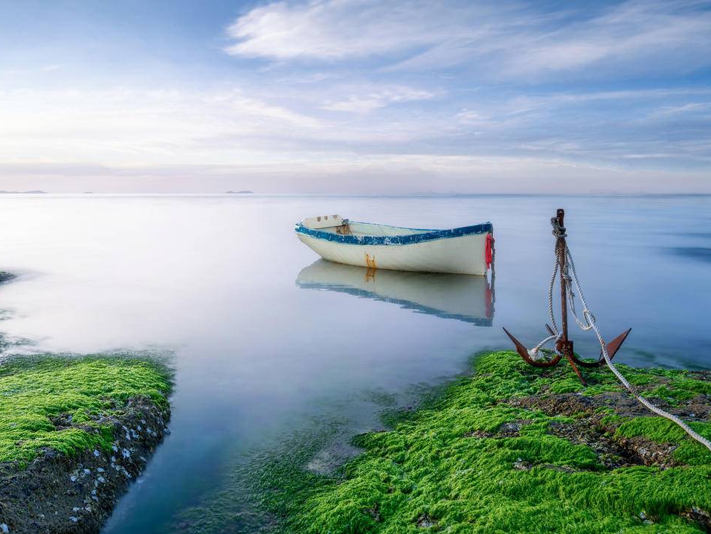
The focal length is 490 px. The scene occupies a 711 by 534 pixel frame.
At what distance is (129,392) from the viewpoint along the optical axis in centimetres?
772

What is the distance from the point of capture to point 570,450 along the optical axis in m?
5.53

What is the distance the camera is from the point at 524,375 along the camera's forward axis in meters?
8.84

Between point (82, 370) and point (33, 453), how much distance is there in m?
3.93

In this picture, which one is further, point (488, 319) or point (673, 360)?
point (488, 319)

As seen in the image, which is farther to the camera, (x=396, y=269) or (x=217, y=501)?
(x=396, y=269)

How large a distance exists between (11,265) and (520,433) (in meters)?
26.3

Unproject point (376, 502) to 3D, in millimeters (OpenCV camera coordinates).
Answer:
(222, 2557, 5348)

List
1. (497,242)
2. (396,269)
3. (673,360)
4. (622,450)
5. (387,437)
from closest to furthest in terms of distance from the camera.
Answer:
(622,450), (387,437), (673,360), (396,269), (497,242)

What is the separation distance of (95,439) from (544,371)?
729 cm

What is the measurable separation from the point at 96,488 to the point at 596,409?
6264 millimetres

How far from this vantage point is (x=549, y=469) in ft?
17.2

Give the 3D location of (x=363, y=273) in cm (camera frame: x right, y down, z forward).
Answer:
(31, 29, 2151)

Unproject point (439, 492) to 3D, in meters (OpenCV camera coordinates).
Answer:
(0.90, 2.44, 5.36)

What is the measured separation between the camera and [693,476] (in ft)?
15.3

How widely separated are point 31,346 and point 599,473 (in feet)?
37.4

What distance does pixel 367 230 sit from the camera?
27.3m

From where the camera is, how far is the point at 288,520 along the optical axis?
5294mm

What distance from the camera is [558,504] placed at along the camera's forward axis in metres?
4.72

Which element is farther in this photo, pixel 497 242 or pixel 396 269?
pixel 497 242

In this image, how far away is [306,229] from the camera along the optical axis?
23.8m

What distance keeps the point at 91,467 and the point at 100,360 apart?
194 inches

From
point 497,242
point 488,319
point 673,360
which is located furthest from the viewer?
point 497,242
